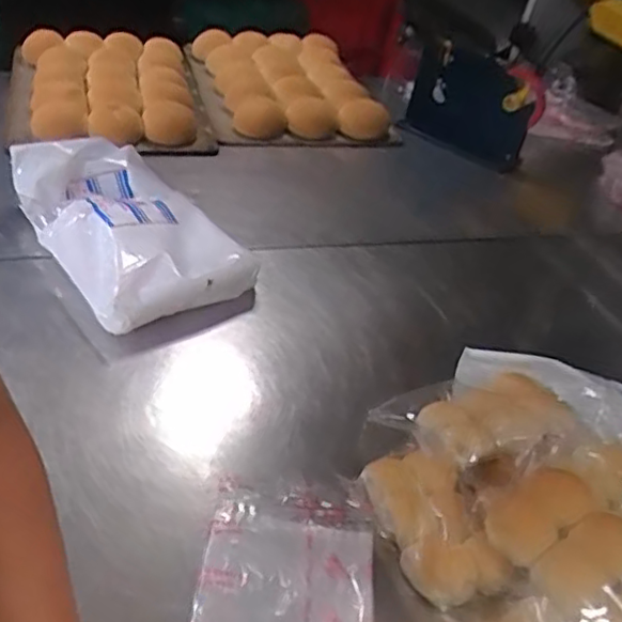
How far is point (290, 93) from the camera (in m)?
1.20
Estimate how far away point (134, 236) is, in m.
0.78
